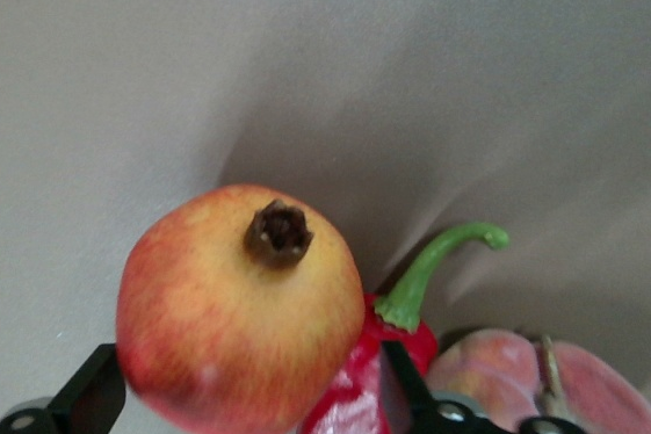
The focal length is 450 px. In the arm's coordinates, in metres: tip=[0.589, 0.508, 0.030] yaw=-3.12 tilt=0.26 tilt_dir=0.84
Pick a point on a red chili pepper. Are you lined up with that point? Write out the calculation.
Red chili pepper: pixel (355, 412)
Where the gripper would land: (268, 307)
Offset right in the image ≈ 0.039 m
Offset up in the image ≈ -0.022 m
Image right, in the arm's axes = (cos(yaw), sin(yaw)) = (cos(-3.12), sin(-3.12)) = (-1.000, -0.022)
Image up, in the arm's axes = (-sin(yaw), cos(yaw)) = (0.022, -1.000)
Move = offset right · image right + offset up · image up = 0.039 · (-1.000, -0.022) + (-0.022) · (0.022, -1.000) = (-0.039, 0.021) m
Goal = tip + move = (0.589, 0.508) + (-0.039, 0.021) = (0.550, 0.529) m
Distance to move = √((-0.039)² + 0.021²) = 0.044 m
Lined up (within 0.02 m)? 0.044 ≥ 0.02, so no
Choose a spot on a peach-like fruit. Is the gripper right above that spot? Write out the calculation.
Peach-like fruit: pixel (541, 383)
Where the gripper would land: (268, 307)
Offset right in the image ≈ 0.098 m
Offset up in the image ≈ -0.001 m
Image right, in the arm's axes = (cos(yaw), sin(yaw)) = (cos(-3.12), sin(-3.12)) = (-1.000, -0.022)
Image up, in the arm's axes = (-sin(yaw), cos(yaw)) = (0.022, -1.000)
Move = offset right · image right + offset up · image up = 0.098 · (-1.000, -0.022) + (-0.001) · (0.022, -1.000) = (-0.098, -0.001) m
Goal = tip + move = (0.589, 0.508) + (-0.098, -0.001) = (0.491, 0.507) m
Distance to move = √((-0.098)² + (-0.001)²) = 0.098 m
Lined up (within 0.02 m)? 0.098 ≥ 0.02, so no
